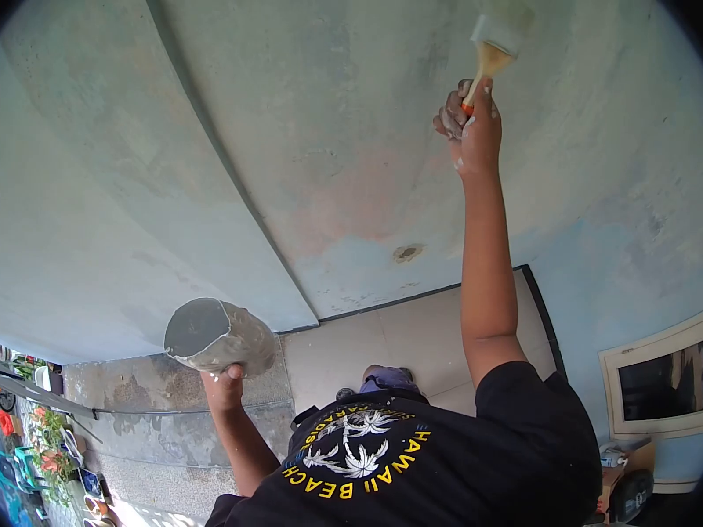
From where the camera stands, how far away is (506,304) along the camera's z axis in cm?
32.8

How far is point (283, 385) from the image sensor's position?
1.381 metres

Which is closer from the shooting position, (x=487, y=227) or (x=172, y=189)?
(x=487, y=227)

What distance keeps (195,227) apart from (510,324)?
0.615 metres

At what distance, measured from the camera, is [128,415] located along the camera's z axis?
1.173 meters

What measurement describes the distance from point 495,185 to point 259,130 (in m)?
0.358

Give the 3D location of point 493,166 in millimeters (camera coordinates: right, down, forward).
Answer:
(172, -117, 279)

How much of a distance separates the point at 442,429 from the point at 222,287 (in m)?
0.768

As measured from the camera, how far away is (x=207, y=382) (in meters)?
0.294

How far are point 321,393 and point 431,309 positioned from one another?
2.743 ft

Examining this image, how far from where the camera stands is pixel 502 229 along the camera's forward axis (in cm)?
31.4

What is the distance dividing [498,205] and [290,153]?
0.351m

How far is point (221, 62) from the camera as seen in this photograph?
0.836ft

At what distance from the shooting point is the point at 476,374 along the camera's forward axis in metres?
0.313

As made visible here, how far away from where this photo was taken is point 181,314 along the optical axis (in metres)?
0.259

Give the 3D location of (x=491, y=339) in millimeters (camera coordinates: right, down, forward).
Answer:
(198, 106, 334)

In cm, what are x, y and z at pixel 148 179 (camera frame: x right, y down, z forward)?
(-35.1, -14.8, 35.6)

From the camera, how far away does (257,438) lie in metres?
0.347

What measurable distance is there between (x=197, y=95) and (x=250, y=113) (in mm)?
90
